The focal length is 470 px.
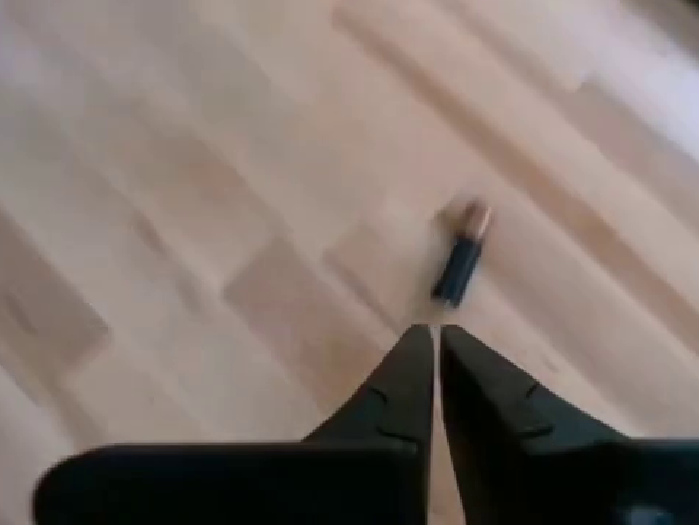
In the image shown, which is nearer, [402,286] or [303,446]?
[303,446]

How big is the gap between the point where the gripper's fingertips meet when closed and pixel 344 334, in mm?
106

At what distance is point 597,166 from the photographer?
8.54 inches

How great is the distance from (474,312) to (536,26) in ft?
0.49

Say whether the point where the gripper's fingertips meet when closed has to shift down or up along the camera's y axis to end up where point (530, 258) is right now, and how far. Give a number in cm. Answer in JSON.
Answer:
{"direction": "up", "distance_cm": 2.1}

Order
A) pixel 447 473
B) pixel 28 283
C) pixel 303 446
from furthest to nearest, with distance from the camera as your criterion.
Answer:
pixel 28 283, pixel 447 473, pixel 303 446

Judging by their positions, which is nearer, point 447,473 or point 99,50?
point 447,473

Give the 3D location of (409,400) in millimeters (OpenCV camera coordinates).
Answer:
(9, 20, 68)

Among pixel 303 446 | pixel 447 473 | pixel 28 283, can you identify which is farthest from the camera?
pixel 28 283

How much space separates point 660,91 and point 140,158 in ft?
0.84

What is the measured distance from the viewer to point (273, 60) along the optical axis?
236 millimetres

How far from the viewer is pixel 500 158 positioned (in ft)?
0.72

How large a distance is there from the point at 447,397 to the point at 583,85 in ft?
0.66

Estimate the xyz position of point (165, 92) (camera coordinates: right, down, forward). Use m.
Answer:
(-0.087, -0.081, 0.236)

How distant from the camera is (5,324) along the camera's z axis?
21.9 cm

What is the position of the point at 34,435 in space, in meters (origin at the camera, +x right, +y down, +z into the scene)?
(-0.131, 0.072, 0.210)

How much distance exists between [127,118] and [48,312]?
3.73 inches

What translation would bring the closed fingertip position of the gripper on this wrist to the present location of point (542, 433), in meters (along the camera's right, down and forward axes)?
(0.003, 0.003, -0.050)

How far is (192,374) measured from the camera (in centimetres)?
21.1

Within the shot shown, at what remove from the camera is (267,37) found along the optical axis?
238 millimetres

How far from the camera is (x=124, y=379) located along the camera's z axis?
0.695ft

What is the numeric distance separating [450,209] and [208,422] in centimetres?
14.1

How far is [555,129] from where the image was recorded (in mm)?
222

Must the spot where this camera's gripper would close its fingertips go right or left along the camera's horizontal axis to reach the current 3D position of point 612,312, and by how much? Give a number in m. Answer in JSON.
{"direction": "right", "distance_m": 0.098}

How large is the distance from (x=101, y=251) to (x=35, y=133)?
6.7 centimetres

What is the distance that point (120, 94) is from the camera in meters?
0.24

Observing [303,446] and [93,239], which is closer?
[303,446]
